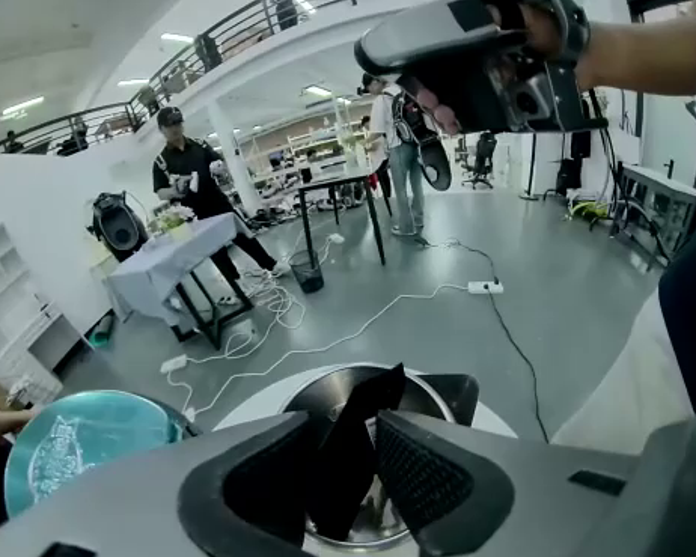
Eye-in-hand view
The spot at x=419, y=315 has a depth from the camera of 4.9 feet.
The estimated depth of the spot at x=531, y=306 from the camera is 4.4 feet.
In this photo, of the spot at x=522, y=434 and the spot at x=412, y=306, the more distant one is the spot at x=412, y=306.
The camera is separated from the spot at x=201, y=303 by 7.1 feet.
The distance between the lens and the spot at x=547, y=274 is 5.1 feet.
